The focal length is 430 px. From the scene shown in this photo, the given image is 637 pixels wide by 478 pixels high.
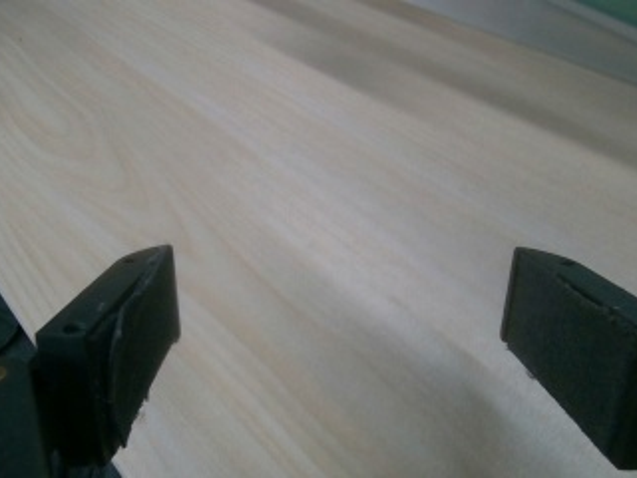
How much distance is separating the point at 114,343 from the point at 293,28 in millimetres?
188

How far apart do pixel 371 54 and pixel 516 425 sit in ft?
0.512

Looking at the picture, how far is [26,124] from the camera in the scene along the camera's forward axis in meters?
0.211

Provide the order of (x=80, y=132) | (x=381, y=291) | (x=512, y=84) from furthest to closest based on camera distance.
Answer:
(x=80, y=132) → (x=512, y=84) → (x=381, y=291)

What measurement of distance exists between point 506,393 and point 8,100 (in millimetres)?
267

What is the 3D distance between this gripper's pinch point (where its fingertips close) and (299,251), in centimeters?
4.5

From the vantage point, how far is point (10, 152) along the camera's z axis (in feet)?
0.671

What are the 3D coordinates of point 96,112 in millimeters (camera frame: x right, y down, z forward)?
(-109, -62, 207)

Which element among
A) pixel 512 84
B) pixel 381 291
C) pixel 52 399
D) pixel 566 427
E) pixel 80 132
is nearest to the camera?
pixel 52 399

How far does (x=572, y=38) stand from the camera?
0.179 metres

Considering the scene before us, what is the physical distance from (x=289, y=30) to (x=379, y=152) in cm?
8.8

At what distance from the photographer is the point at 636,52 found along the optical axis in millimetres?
171

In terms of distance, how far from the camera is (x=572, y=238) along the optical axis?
144 mm

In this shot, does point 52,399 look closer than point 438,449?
Yes

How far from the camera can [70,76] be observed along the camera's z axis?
223 millimetres

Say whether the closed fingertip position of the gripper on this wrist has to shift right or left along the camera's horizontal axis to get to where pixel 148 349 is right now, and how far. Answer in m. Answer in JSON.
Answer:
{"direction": "left", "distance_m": 0.036}

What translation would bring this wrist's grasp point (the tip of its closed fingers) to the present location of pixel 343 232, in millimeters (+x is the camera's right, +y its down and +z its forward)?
(5, -9, 45)

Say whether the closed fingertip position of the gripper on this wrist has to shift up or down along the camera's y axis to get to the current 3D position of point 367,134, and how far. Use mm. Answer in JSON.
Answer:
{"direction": "up", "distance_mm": 49}

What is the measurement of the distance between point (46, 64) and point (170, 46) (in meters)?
0.074

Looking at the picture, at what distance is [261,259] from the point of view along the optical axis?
0.158 metres

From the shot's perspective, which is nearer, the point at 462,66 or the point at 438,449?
the point at 438,449

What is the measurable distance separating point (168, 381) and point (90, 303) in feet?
0.268

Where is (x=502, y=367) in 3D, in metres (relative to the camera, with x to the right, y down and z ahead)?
(0.054, 0.038, 0.129)

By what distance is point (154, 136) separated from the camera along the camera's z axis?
19.4cm

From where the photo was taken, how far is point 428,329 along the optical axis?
137 mm

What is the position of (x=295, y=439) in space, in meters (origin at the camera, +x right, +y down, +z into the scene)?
(-0.007, 0.060, 0.129)

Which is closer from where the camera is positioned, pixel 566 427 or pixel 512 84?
pixel 566 427
